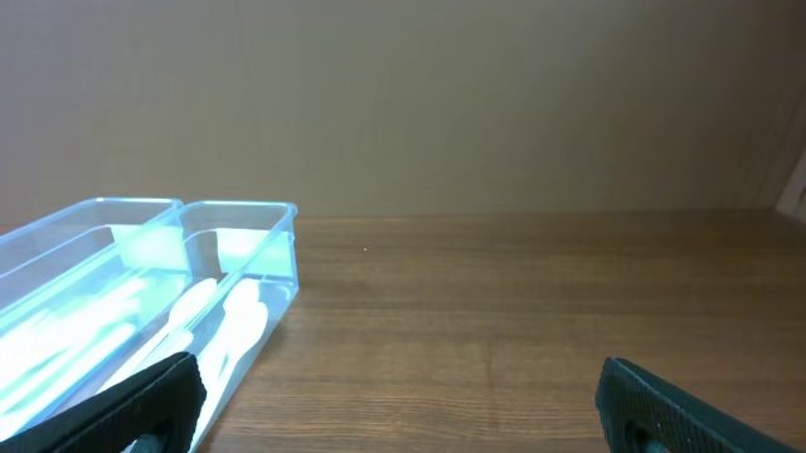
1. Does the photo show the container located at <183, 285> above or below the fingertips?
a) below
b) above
b) above
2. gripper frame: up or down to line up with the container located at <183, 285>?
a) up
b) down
b) down
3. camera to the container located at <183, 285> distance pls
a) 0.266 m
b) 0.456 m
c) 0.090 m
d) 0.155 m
b) 0.456 m
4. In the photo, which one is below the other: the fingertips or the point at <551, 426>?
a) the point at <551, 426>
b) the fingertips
a) the point at <551, 426>
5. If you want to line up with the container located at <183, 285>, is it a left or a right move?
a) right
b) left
b) left
